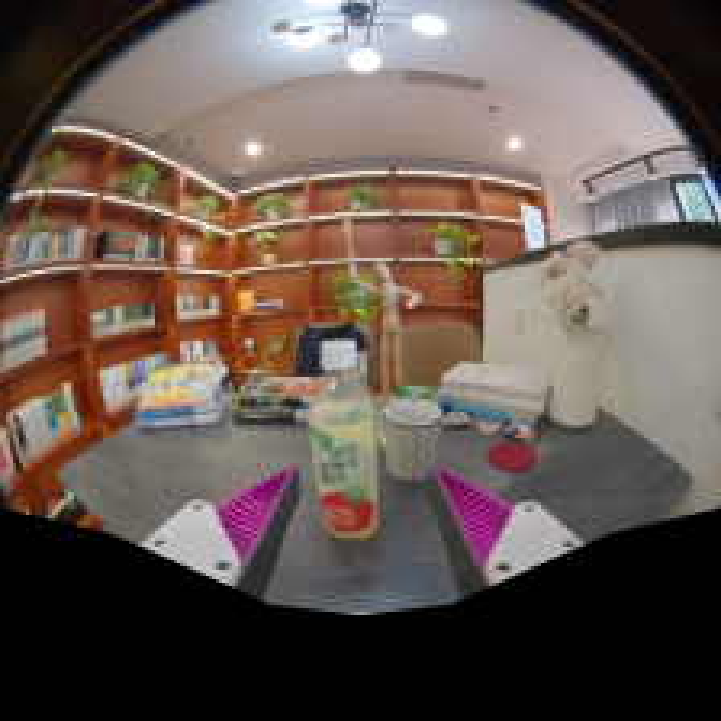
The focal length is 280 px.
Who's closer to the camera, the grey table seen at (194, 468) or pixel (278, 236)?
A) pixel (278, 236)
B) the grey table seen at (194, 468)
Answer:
B
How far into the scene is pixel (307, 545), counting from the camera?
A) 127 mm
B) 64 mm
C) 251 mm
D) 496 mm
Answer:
C
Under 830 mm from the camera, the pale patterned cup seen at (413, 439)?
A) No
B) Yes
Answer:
B
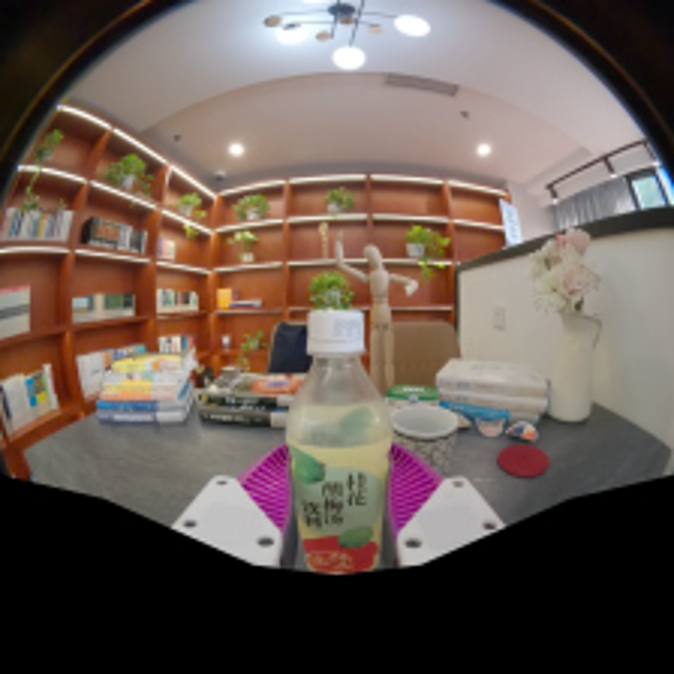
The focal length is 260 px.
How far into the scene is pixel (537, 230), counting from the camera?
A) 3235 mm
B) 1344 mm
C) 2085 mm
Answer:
C
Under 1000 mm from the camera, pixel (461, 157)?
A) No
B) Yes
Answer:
A
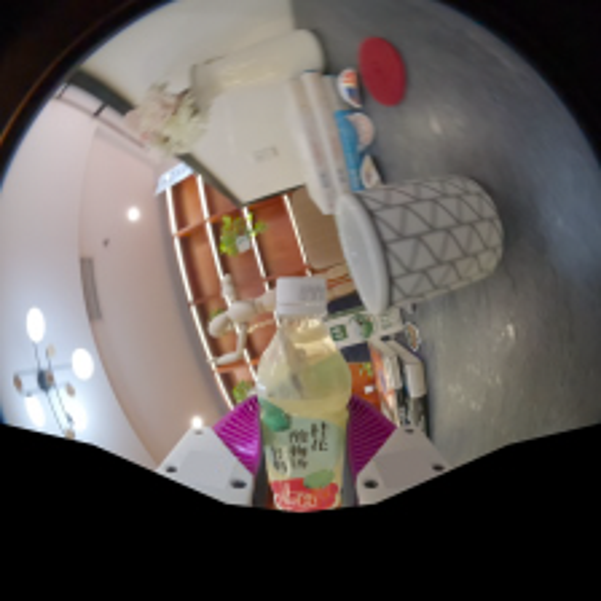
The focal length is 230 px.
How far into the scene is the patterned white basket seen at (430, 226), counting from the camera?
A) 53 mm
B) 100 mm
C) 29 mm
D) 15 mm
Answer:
B
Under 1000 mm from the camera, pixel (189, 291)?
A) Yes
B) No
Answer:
B
